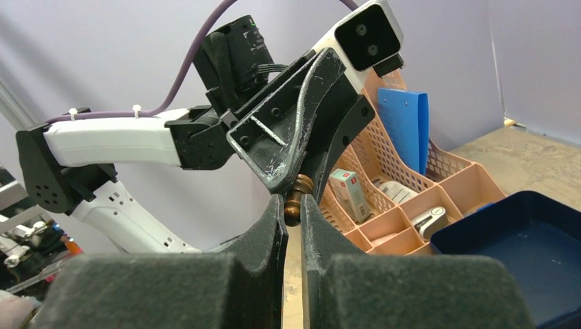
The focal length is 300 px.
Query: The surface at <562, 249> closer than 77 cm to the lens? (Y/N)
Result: Y
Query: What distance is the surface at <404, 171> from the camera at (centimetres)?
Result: 62.2
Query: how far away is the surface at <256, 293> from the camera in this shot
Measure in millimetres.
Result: 49
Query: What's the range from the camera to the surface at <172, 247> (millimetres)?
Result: 460
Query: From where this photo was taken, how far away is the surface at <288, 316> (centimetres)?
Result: 52.1
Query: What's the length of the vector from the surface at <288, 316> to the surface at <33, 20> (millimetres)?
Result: 742
